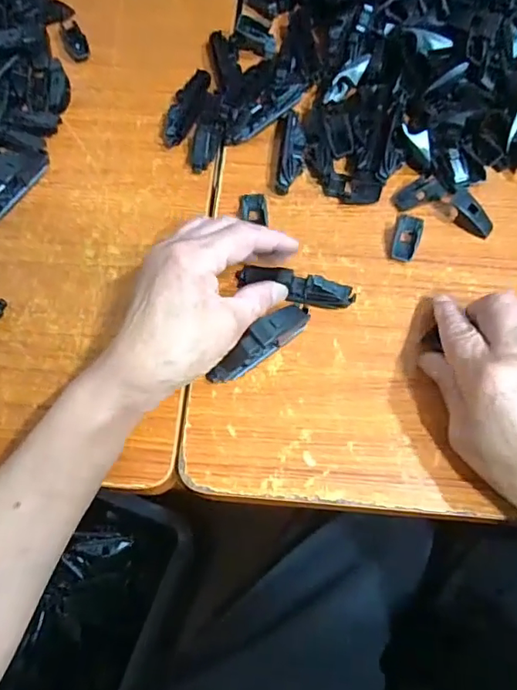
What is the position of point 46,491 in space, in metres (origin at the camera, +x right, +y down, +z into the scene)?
(-0.111, 0.077, 0.272)

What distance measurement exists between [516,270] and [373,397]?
15.2cm

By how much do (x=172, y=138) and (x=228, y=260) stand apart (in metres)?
0.165

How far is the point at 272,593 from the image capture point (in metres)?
0.393

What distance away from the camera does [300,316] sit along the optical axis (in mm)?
356

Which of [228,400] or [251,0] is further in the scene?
[251,0]

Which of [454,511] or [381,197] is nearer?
[454,511]

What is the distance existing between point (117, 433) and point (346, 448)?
142mm

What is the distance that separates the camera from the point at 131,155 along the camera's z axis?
0.432 m

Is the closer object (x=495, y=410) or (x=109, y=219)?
(x=495, y=410)

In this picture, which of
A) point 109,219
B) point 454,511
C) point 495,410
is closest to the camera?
point 495,410

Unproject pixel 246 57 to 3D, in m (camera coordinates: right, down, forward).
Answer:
(-0.011, -0.259, 0.467)

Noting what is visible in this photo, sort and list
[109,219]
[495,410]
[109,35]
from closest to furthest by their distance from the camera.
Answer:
[495,410]
[109,219]
[109,35]

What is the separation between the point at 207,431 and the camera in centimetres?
33.3

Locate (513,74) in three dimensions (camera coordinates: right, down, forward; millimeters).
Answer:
(199, -211, 405)

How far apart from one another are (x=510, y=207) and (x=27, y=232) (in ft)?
1.246

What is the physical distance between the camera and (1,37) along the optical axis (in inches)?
17.43

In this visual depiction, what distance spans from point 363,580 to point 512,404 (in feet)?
0.658

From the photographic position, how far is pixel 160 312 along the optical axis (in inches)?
11.82

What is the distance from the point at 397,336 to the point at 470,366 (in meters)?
0.069

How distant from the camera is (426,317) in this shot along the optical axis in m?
0.365

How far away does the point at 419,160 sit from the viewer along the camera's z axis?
0.408 meters

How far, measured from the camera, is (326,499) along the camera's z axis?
12.50 inches
